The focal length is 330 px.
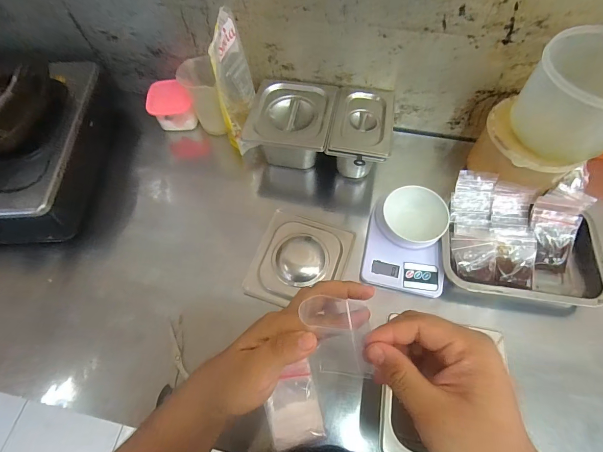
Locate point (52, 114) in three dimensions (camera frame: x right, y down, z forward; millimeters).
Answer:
(-492, -221, 661)

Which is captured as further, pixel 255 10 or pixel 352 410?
pixel 255 10

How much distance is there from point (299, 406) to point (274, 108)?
1.748ft

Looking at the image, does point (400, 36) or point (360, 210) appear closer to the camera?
point (400, 36)

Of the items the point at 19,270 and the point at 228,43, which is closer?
the point at 228,43

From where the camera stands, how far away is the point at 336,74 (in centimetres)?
65.8

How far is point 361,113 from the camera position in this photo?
640 millimetres

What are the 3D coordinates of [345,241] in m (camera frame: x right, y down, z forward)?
(0.082, 0.029, 0.620)

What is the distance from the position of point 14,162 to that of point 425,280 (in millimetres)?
744

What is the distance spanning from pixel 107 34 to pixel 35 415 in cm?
132.9

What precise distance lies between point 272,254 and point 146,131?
529 millimetres

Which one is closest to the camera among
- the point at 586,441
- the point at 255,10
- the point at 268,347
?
the point at 268,347

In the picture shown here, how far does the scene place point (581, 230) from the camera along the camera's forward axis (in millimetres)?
571

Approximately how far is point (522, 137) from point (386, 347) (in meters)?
0.51

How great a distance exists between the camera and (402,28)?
21.91 inches

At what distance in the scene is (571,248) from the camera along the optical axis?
0.58 m

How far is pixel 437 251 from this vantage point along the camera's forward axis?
0.59 metres

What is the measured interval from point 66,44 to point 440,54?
30.37 inches

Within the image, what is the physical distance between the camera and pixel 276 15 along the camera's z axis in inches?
22.74

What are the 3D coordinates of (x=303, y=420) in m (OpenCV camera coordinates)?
(0.002, 0.277, 0.476)

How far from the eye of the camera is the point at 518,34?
52.6 cm

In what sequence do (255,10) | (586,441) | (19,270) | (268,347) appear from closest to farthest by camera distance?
(268,347)
(586,441)
(255,10)
(19,270)

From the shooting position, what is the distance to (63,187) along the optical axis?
1.955 ft
